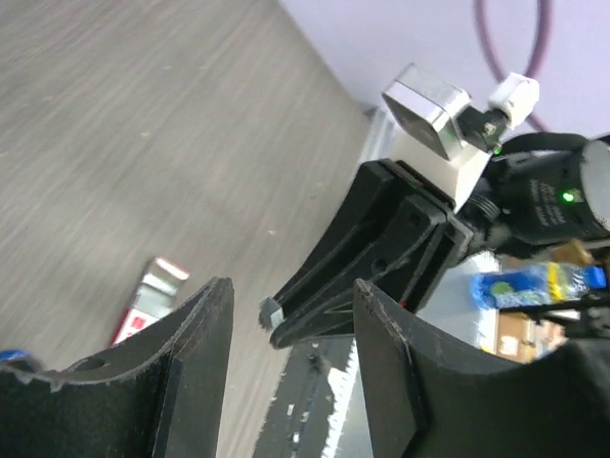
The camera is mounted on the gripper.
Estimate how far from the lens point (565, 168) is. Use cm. 23.3
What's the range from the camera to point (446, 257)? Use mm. 236
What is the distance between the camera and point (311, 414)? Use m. 0.502
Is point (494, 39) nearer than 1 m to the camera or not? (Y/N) Y
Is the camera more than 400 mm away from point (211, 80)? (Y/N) Y
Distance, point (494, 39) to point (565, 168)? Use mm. 496
